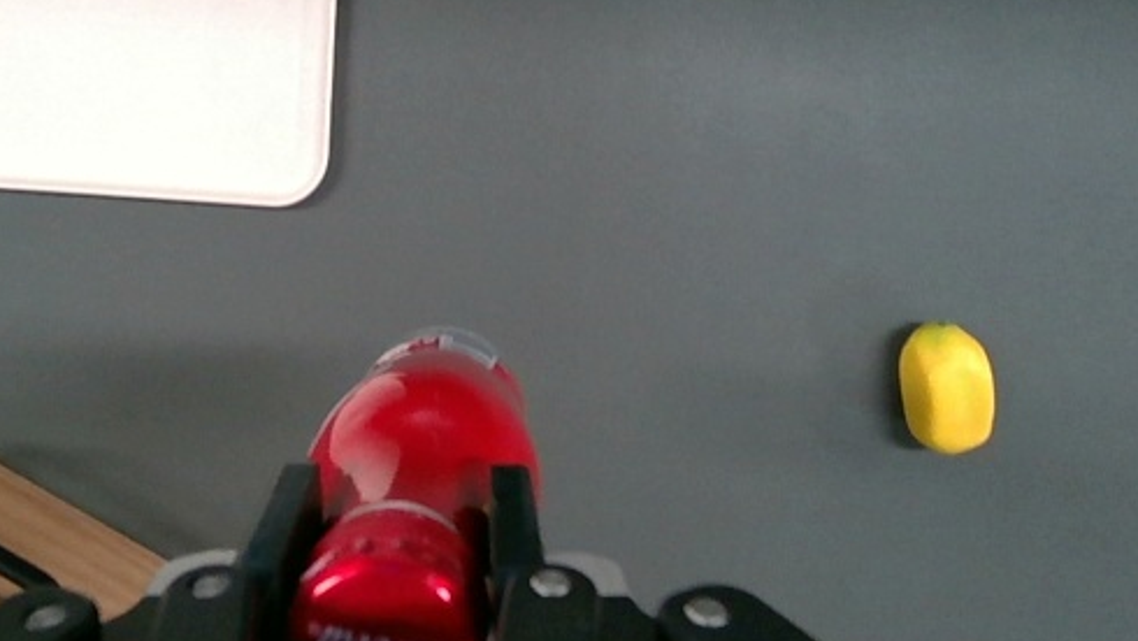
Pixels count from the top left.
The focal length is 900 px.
If this image were shown on a transparent display and viewed from its front, is the bottle near x=386, y=630 to the right or left of the lemon?
Options: right | left
left
A robot computes the horizontal offset from the lemon to the bottle near x=386, y=630 in image pixels, with x increasing rightward. Is that offset negative or positive?
Options: negative | positive
negative
Assuming identical actual sizes, which would cover more pixels: the lemon or the bottle near x=386, y=630?
Options: the bottle | the lemon
the bottle
In a depth image where larger numbers mean farther from the camera, which would have the smaller value, the lemon or the bottle near x=386, y=630?
Options: the bottle | the lemon
the bottle
